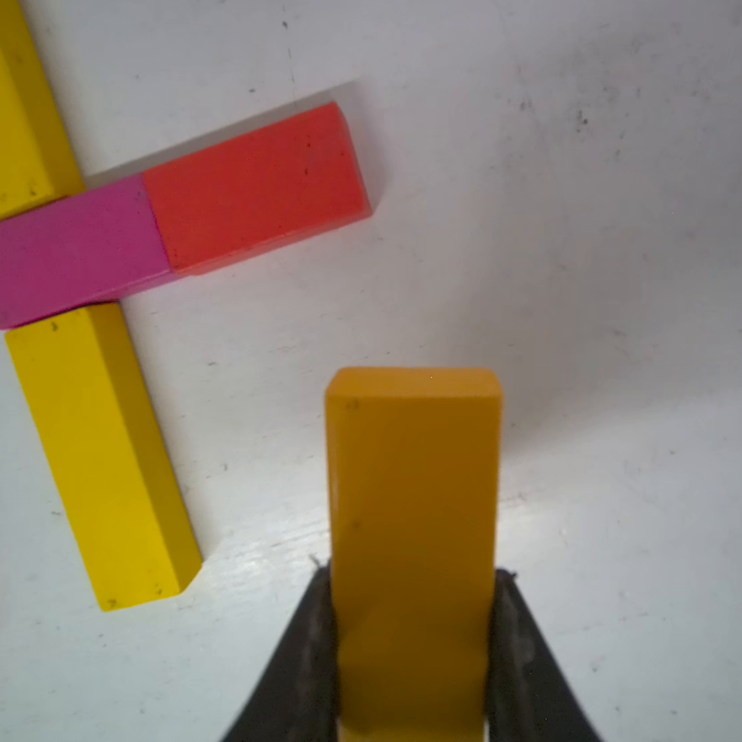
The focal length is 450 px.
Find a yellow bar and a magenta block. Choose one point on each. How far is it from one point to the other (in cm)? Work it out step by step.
Yellow bar: at (71, 353), depth ≈ 13.9 cm
Magenta block: at (76, 253), depth ≈ 13.5 cm
Difference in the image plane ≈ 2.9 cm
Depth difference = 13.9 - 13.5 = 0.4 cm
Total distance = sqrt(difference in the image plane^2 + depth difference^2) = sqrt(2.9^2 + 0.4^2) = 2.9 cm
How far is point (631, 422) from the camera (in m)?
0.150
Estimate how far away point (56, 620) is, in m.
0.167
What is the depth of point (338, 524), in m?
0.076
